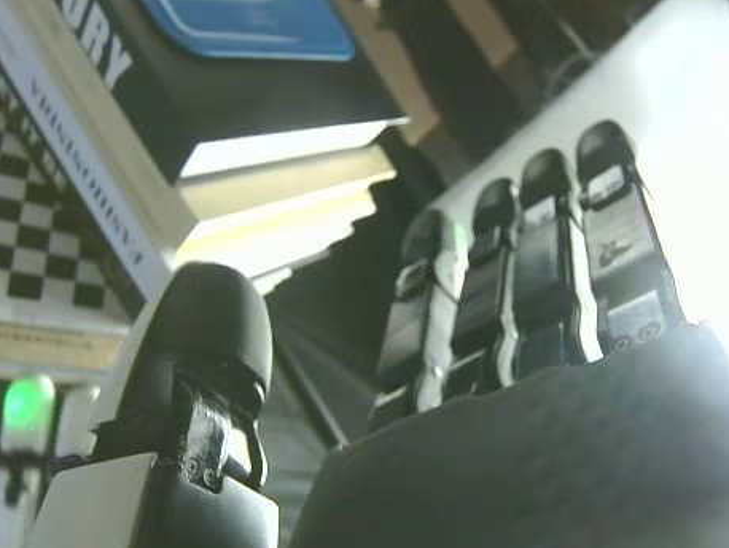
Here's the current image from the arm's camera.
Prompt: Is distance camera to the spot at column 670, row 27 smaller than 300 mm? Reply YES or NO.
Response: NO

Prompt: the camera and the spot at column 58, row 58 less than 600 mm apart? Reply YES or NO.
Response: YES

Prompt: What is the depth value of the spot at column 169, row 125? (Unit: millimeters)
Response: 258 mm

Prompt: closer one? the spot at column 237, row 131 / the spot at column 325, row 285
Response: The spot at column 237, row 131

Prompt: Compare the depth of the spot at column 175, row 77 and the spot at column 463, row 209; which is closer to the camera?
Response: The spot at column 175, row 77

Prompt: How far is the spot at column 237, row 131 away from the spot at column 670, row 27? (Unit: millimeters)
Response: 555 mm

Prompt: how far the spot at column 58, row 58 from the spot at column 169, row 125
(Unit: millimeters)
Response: 93 mm

